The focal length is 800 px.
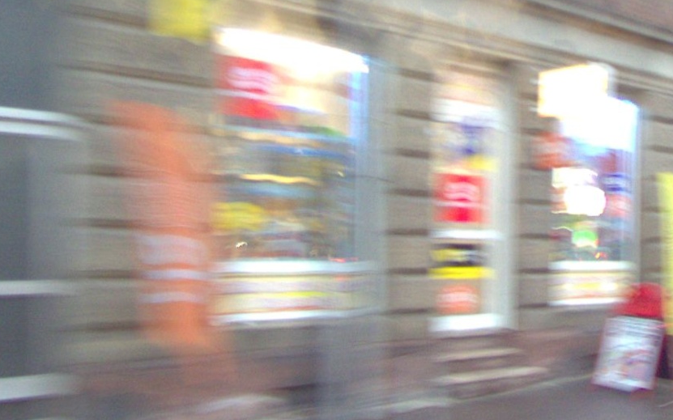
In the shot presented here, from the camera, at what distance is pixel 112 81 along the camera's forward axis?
246 inches

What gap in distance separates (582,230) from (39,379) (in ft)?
19.5

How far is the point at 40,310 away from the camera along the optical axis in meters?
6.17

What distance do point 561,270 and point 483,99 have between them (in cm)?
214

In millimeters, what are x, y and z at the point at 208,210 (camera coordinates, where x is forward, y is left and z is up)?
(6009, 882, -5)

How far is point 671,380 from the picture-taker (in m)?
8.23

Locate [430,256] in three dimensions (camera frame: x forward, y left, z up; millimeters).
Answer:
(7599, -904, -425)

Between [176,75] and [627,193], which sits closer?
[176,75]

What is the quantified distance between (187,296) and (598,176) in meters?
5.95

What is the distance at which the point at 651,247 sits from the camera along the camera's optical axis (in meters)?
9.33

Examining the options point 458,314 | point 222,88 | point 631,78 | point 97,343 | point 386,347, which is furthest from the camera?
point 631,78

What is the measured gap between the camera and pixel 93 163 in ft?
20.3

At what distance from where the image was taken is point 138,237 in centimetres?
627

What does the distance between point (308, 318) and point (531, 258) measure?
261cm

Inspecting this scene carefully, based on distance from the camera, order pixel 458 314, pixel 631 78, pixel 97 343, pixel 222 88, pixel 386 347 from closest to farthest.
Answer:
pixel 97 343
pixel 222 88
pixel 386 347
pixel 458 314
pixel 631 78

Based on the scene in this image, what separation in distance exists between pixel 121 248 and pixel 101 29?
1520 millimetres

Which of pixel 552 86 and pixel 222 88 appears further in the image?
pixel 552 86

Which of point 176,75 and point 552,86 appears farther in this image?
point 552,86

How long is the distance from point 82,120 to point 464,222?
151 inches

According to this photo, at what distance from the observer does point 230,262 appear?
6.96 metres

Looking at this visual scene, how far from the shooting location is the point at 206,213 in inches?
258

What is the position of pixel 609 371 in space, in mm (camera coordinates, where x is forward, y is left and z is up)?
(7968, -2831, -1617)

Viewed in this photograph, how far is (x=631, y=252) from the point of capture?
374 inches
